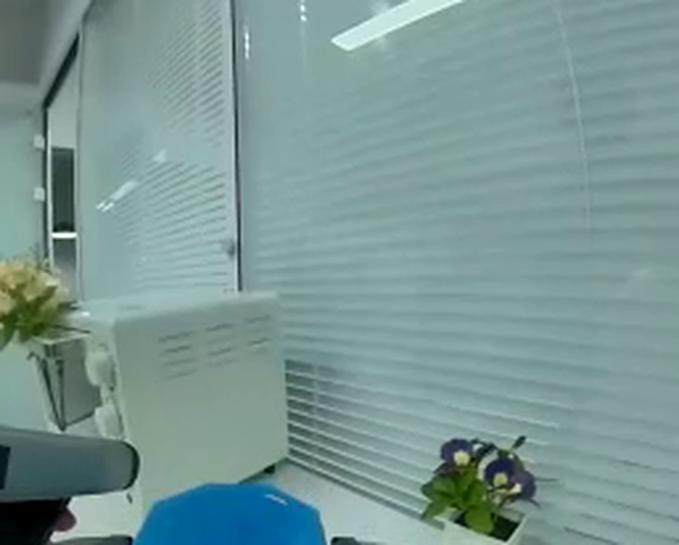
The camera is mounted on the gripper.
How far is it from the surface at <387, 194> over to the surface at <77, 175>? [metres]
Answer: 1.471
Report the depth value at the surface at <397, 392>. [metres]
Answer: 0.536
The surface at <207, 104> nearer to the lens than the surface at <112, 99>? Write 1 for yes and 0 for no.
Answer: 1
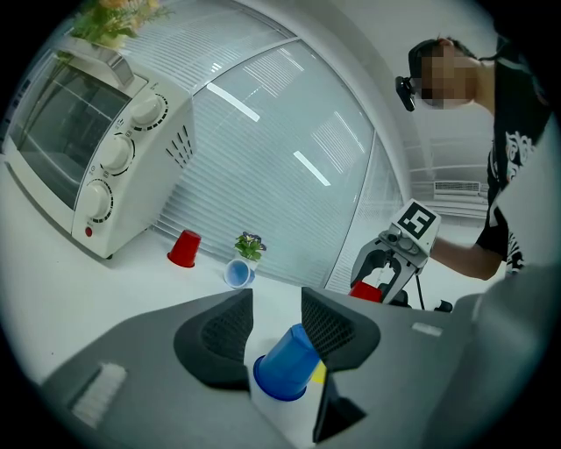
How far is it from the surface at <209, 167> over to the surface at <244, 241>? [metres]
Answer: 0.294
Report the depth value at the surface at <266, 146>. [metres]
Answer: 0.511
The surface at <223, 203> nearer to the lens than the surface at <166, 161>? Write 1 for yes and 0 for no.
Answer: 0
